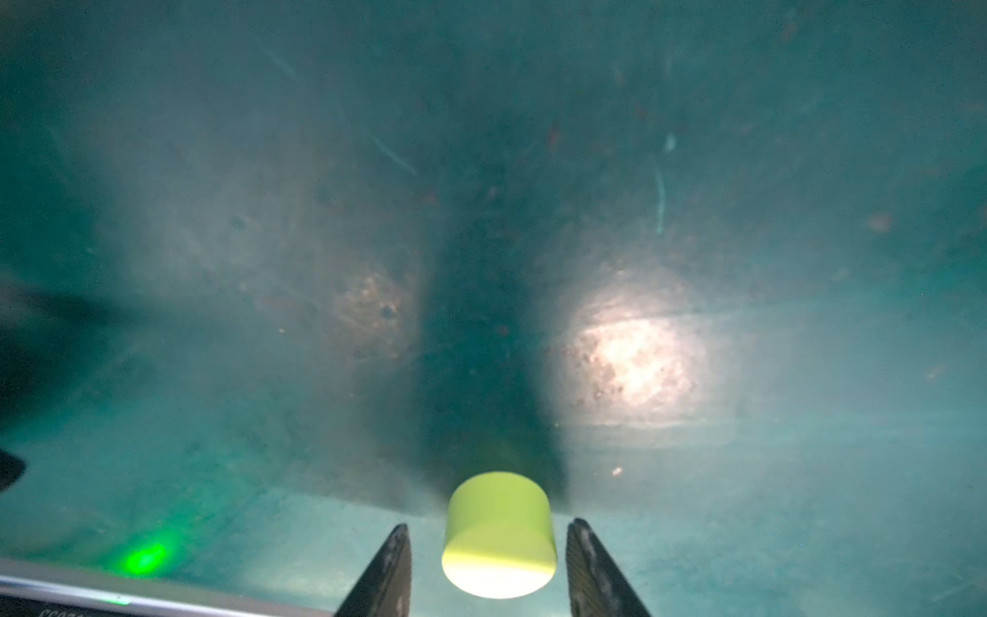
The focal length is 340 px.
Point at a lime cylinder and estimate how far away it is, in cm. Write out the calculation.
Location: (498, 556)
Endpoints: (445, 534), (553, 534)
Apparent span = 553 - 445 = 108 px
Actual span ≈ 2.7 cm
Depth = focal length × actual span / apparent span = 340 × 2.7 / 108 = 8.5 cm
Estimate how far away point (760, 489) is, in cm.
9.7
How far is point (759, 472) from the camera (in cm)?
9.4
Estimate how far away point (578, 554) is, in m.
0.081
